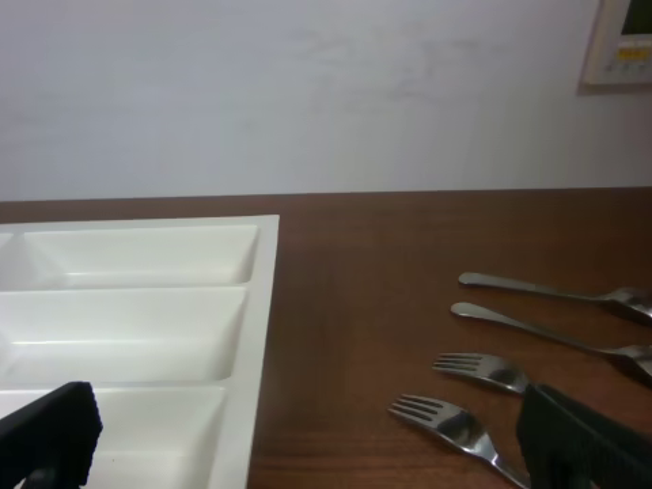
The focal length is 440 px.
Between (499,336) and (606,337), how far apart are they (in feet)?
0.279

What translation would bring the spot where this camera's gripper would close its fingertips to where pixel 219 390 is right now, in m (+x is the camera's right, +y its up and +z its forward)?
(-0.057, -0.051, 0.159)

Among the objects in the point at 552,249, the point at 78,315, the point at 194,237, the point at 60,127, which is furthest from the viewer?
the point at 60,127

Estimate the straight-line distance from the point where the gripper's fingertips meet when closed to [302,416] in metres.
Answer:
0.217

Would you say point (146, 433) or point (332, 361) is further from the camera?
point (332, 361)

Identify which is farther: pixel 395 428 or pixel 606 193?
pixel 606 193

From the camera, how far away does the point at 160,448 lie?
0.267 meters

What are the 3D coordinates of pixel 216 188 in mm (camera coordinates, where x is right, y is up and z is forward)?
(-155, 79, 614)

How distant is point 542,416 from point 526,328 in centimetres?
31.2

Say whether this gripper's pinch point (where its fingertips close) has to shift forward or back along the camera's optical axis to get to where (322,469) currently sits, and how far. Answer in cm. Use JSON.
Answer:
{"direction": "forward", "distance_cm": 16.8}

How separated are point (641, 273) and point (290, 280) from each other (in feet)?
1.134

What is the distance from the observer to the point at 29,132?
571mm

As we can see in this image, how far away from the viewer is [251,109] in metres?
0.569

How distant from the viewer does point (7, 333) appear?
0.353 meters

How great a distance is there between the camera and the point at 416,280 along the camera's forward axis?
1.433 ft

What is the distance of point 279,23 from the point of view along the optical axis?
20.74 inches

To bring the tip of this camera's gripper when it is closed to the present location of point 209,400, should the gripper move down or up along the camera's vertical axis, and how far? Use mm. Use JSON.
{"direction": "down", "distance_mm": 57}

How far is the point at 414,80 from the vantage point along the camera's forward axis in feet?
1.840

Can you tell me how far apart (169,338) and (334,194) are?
1.091 feet

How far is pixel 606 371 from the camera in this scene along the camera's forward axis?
0.332m

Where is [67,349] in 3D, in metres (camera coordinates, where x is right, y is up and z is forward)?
(-0.211, -0.086, 0.346)

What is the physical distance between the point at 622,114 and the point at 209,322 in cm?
58.2

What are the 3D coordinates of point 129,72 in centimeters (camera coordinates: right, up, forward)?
(-24.9, 21.8, 54.3)

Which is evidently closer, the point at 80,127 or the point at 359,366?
the point at 359,366

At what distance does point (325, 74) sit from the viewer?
55.3 centimetres

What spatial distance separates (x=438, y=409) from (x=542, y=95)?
18.07 inches

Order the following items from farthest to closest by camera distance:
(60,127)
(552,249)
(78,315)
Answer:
(60,127) → (552,249) → (78,315)
